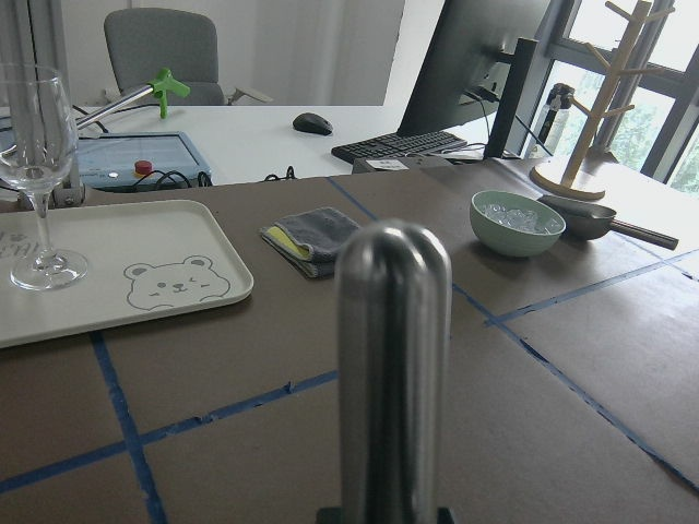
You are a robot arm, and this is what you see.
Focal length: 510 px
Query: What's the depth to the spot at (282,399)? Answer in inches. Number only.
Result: 17
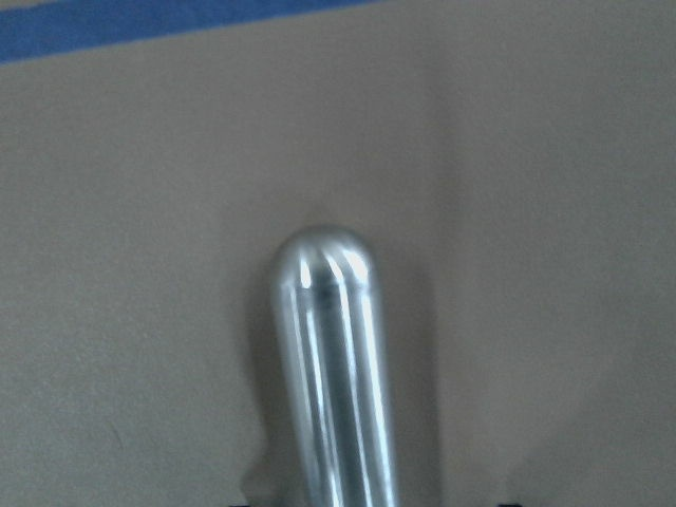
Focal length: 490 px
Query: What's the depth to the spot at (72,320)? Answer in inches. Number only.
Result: 5
